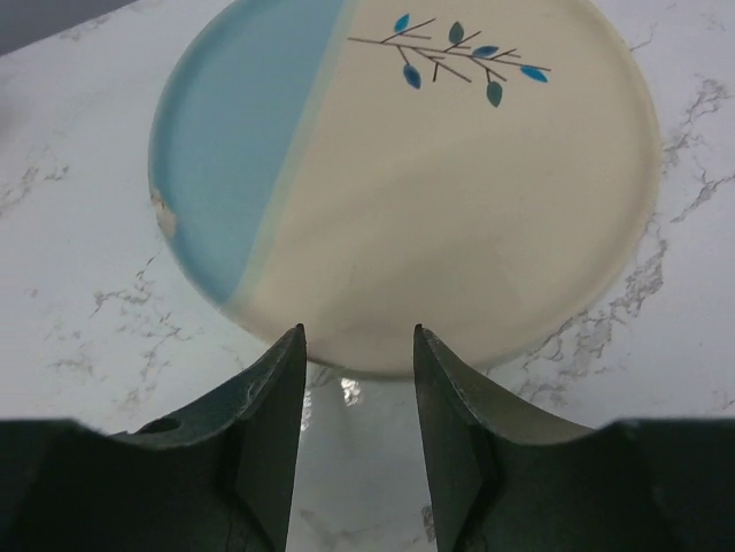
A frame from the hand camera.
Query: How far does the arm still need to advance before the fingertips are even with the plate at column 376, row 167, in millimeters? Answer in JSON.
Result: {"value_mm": 77}
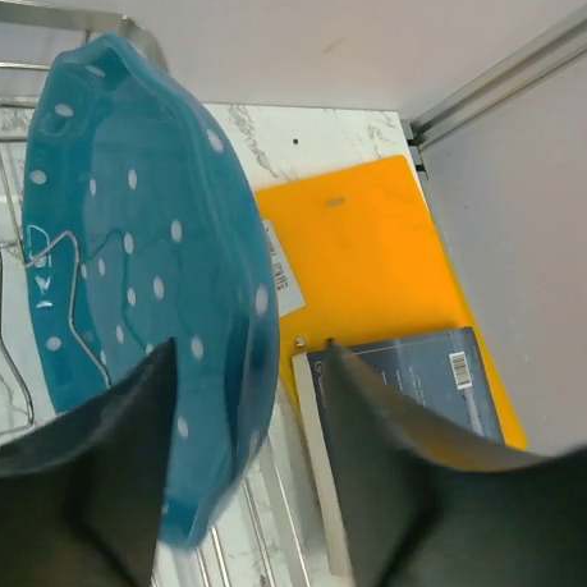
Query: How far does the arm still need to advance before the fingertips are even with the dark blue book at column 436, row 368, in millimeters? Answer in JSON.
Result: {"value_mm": 135}
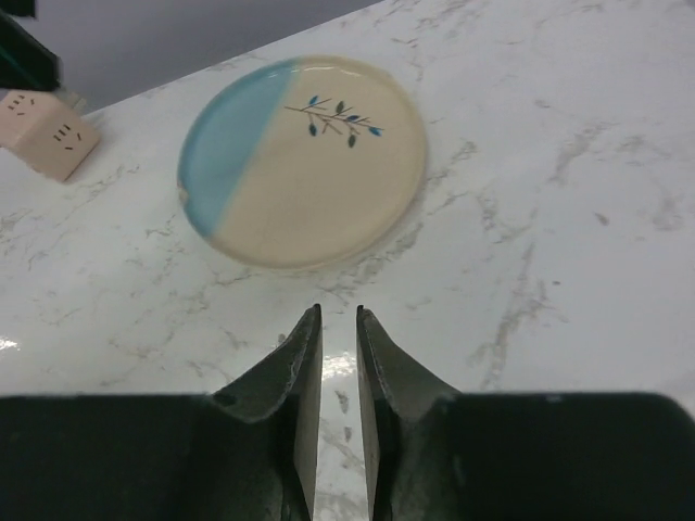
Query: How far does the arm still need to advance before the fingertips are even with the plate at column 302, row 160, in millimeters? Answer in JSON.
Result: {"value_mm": 216}
